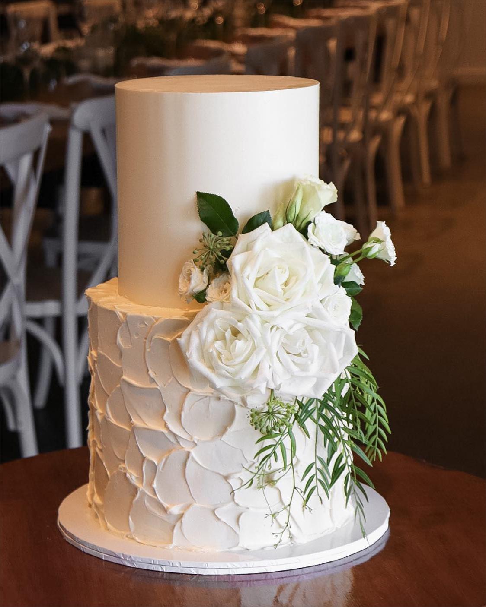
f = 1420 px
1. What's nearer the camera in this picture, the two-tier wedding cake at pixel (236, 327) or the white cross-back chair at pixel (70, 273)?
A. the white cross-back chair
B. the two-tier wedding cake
B.
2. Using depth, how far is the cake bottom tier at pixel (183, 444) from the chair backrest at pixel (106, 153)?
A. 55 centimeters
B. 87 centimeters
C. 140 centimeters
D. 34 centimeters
C.
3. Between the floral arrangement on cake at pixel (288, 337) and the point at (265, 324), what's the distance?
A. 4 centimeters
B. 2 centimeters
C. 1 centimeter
B.
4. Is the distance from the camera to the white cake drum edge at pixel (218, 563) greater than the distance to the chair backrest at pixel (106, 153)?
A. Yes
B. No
B.
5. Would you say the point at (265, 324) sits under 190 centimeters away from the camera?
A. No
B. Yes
B.
